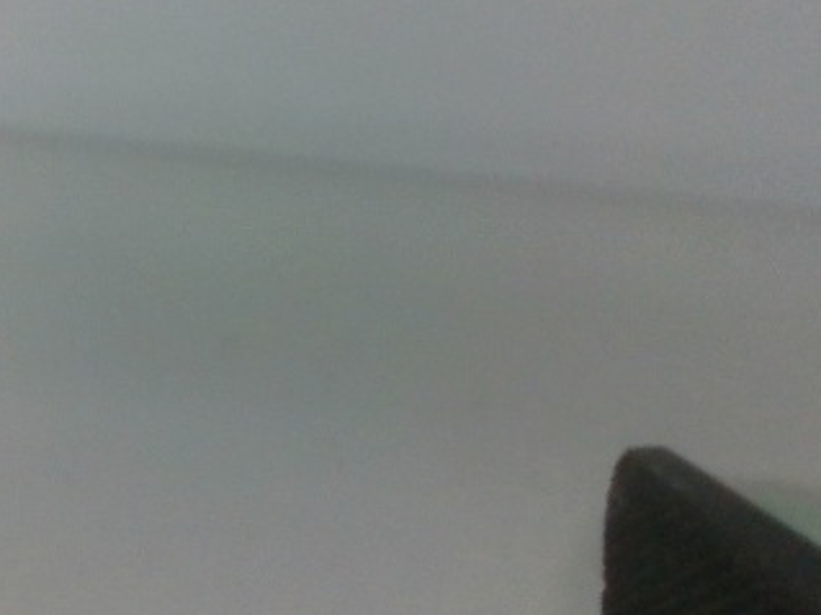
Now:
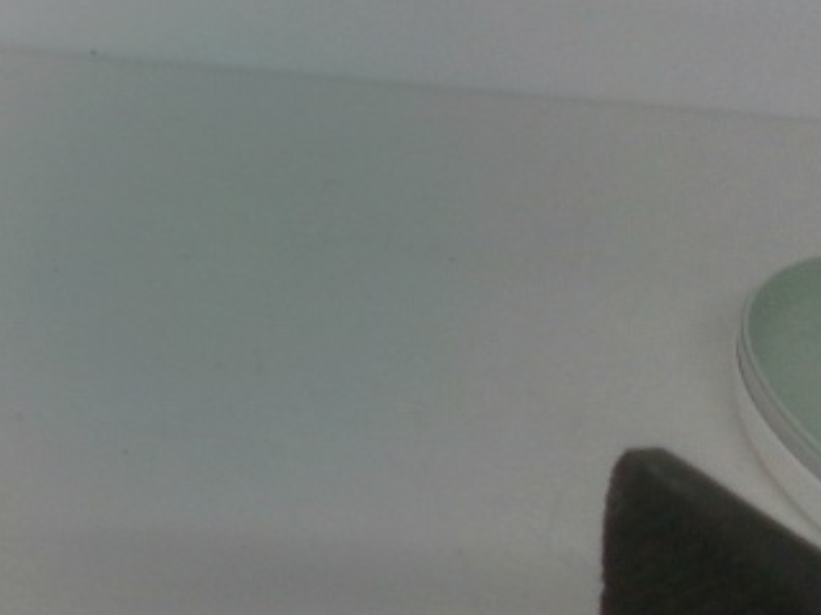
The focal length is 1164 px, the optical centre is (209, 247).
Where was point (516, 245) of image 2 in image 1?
[406, 439]
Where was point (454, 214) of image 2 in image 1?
[350, 391]
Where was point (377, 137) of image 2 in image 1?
[283, 264]
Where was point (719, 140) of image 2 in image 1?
[632, 247]
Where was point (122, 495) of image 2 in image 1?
out of view
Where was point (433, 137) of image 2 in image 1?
[341, 260]
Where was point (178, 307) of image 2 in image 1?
[59, 571]
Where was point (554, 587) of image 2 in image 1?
out of view
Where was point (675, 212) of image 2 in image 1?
[571, 373]
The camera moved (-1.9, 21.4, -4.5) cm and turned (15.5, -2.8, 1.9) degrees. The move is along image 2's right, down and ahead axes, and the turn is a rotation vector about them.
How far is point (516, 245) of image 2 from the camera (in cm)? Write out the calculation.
Match in image 1: (406, 439)
Lens distortion: small
Corrected for the turn = (406, 439) rotated by (-15.5, 2.8, -1.9) degrees = (498, 782)
Shift in y = 782 - 245 = 537 px
Pixels from centre = 782 - 247 = 535 px
Depth = (focal length * move down - pixels from centre * move ahead) / shift = (1164 * 21.4 - 535 * (-4.5)) / 537 = (24909.6 - (-2407.5)) / 537 = 27317.1 / 537 = 50.9 cm
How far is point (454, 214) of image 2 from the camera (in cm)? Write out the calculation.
Match in image 1: (350, 391)
Lens distortion: small
Corrected for the turn = (350, 391) rotated by (-15.5, 2.8, -1.9) degrees = (432, 727)
Shift in y = 727 - 214 = 513 px
Pixels from centre = 727 - 247 = 480 px
Depth = (focal length * move down - pixels from centre * move ahead) / shift = (1164 * 21.4 - 480 * (-4.5)) / 513 = (24909.6 - (-2160)) / 513 = 27069.6 / 513 = 52.8 cm
